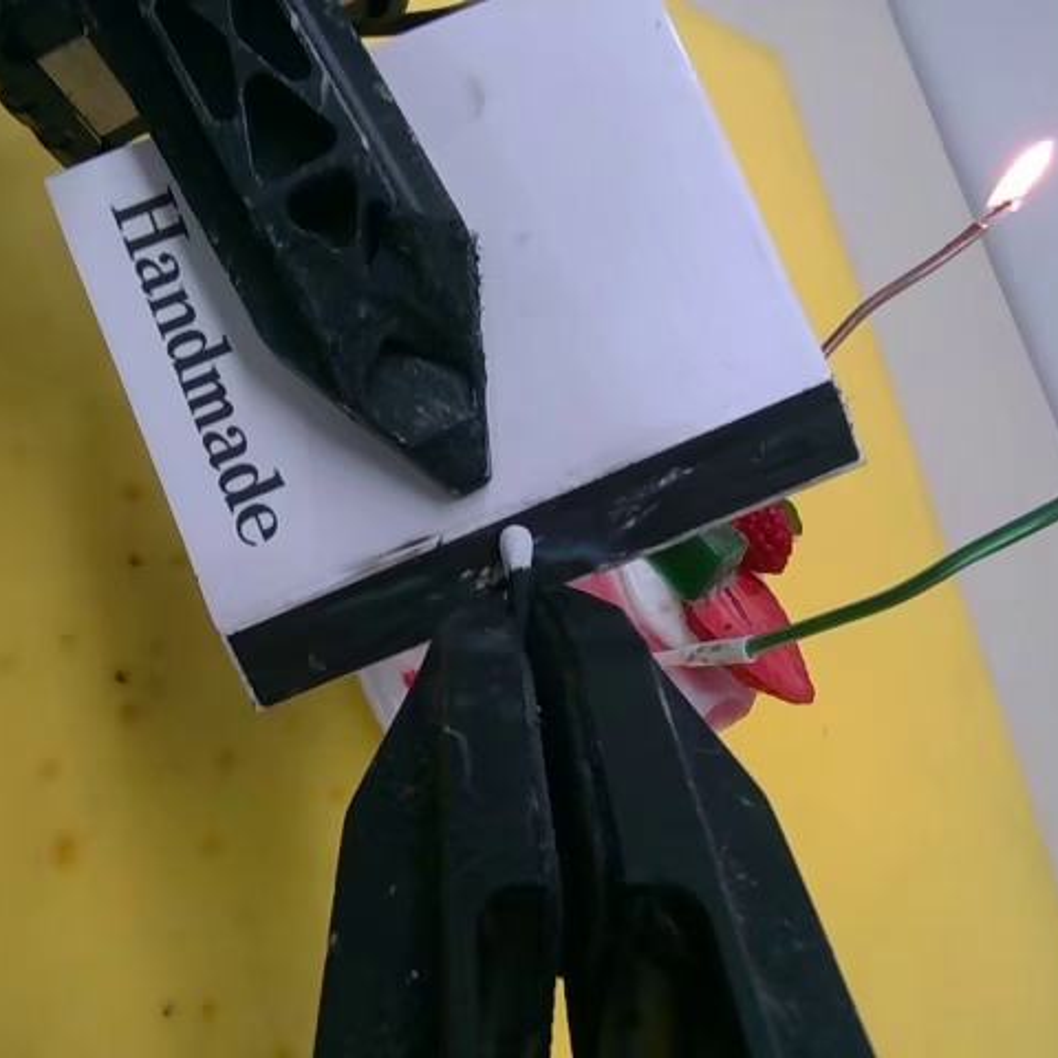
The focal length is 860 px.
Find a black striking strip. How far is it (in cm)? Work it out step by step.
Location: (794, 441)
Edges: (245, 675), (846, 421)
Apparent size = √((846 - 245)² + (675 - 421)²) = 652 px
Actual size ≈ 8.7 cm
Depth = focal length × actual size / apparent size = 860 × 8.7 / 652 = 11.5 cm
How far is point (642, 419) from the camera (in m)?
0.115
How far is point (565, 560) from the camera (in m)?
0.115
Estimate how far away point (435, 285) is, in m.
0.105
